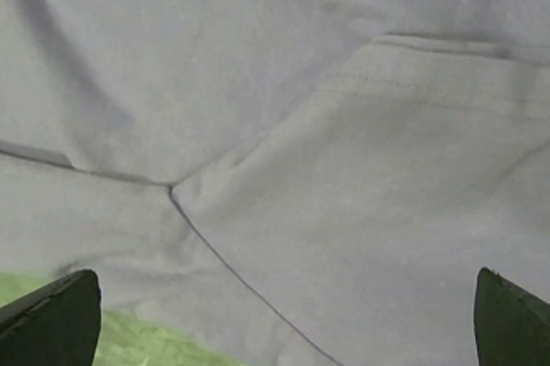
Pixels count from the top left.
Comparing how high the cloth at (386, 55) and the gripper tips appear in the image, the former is higher.
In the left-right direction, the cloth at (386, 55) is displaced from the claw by 3.6 cm to the right.
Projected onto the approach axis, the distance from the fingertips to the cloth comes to 13.0 cm.
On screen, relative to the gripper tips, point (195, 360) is lower.
